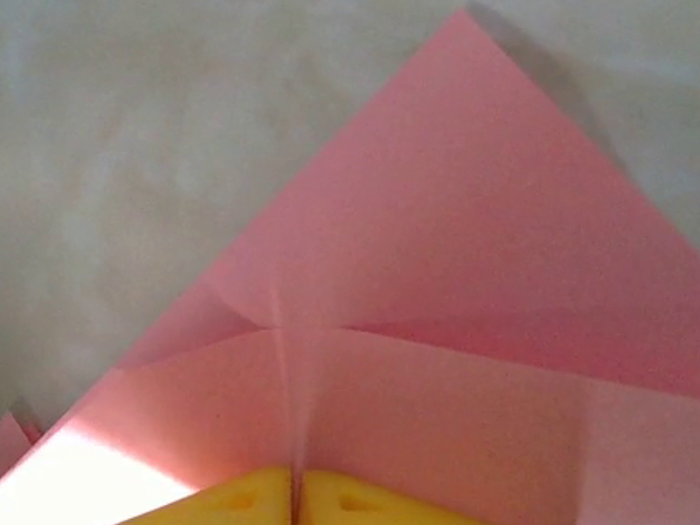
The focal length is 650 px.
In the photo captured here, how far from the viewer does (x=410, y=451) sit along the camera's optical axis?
8.0 cm

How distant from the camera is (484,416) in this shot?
7.7cm

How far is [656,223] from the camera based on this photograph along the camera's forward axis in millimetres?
71

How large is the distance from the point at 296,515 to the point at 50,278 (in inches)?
2.31

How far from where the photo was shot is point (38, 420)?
11.3 centimetres

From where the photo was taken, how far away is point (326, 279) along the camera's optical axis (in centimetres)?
8.4

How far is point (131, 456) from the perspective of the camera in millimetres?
97

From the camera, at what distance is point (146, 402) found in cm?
9.5

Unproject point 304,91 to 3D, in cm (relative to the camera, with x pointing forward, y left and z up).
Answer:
(8.6, 0.6, 2.3)

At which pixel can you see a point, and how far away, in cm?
[468, 30], 7.7 cm

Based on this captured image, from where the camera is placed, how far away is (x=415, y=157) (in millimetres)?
79

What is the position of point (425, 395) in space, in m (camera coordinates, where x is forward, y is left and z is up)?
(0.079, -0.009, -0.016)

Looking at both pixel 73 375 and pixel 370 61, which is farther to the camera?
pixel 73 375

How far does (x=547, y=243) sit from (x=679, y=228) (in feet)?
0.04

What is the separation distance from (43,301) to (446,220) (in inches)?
2.84

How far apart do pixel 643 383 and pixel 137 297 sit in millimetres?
71

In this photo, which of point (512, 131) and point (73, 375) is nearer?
point (512, 131)
